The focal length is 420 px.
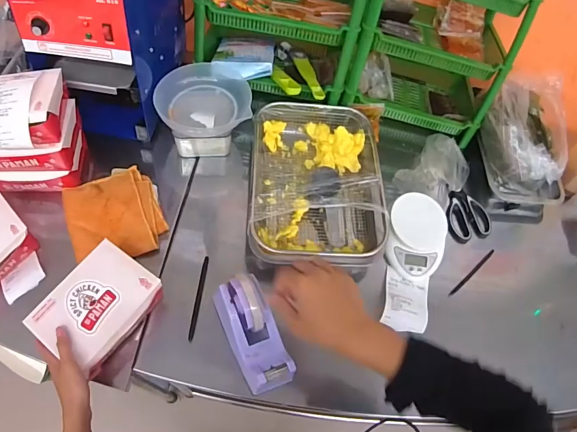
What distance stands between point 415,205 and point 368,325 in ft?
1.076

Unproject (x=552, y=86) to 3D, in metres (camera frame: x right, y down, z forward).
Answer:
(0.572, -0.246, 0.737)

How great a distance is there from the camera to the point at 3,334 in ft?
3.716

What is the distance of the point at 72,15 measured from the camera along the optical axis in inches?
18.74

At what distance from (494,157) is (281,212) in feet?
1.480

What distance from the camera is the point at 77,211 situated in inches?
24.56

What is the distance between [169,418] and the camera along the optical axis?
1.290 metres

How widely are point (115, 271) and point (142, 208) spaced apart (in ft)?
0.429

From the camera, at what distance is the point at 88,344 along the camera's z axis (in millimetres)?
484

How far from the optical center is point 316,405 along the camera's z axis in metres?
0.720

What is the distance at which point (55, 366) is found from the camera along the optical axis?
1.503ft

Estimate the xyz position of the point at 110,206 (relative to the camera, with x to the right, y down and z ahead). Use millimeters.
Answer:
(-283, -10, 630)

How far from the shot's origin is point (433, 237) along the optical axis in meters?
0.686

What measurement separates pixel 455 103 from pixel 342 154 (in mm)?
366

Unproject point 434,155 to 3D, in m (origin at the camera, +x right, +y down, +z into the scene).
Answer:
(0.275, -0.106, 0.752)

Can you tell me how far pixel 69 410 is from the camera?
415 millimetres
